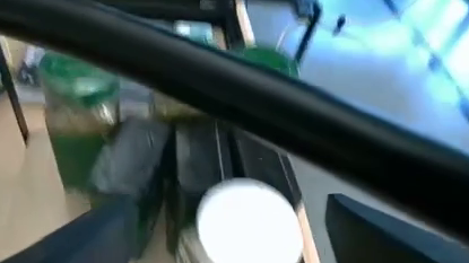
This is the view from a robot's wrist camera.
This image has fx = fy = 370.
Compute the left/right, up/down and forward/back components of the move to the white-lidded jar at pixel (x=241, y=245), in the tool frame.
0.7 centimetres to the right / 3.5 centimetres down / 3.1 centimetres forward
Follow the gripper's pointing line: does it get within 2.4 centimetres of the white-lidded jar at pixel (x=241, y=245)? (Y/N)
N
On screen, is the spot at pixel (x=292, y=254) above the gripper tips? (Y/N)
N
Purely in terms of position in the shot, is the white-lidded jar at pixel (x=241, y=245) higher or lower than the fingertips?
lower
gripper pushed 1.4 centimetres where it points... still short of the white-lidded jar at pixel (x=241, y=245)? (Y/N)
Y
